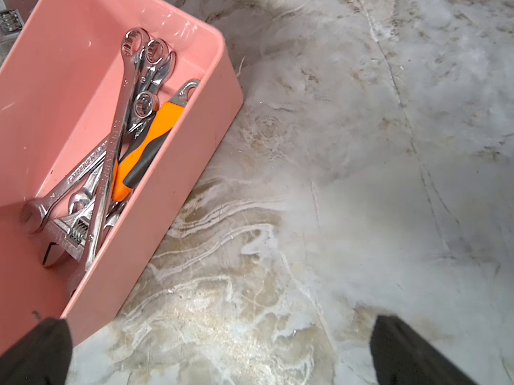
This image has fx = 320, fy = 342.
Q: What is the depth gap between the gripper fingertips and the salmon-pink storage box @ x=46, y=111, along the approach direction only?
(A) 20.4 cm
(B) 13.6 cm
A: (A) 20.4 cm
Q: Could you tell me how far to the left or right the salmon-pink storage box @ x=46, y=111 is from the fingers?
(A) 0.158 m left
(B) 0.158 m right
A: (A) 0.158 m left
